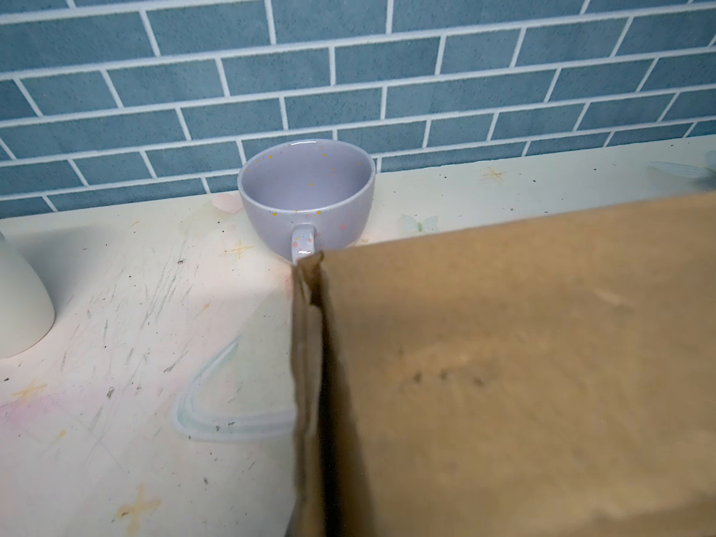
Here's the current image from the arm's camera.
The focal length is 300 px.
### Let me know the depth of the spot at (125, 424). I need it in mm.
186 millimetres

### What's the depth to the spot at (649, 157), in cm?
44.5 centimetres

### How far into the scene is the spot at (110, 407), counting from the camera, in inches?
7.6 inches

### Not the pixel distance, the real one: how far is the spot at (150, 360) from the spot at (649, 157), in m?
0.619 metres

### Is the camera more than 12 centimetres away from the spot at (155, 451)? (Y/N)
Y

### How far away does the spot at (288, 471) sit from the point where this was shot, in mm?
172 millimetres

